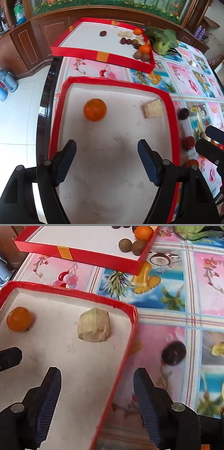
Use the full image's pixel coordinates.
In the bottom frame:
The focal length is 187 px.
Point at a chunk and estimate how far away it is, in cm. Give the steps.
Position in the image: (93, 324)
Edges: (77, 324), (110, 324)
Span in the image = 110 - 77 = 33 px
Real span ≈ 3.7 cm
Depth = focal length * real span / span in the image = 187 * 3.7 / 33 = 21.0 cm
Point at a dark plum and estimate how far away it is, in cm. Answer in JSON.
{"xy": [173, 353], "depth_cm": 18.1}
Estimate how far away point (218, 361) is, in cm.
18.3
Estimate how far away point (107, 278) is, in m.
0.278
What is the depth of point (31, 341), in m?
0.240
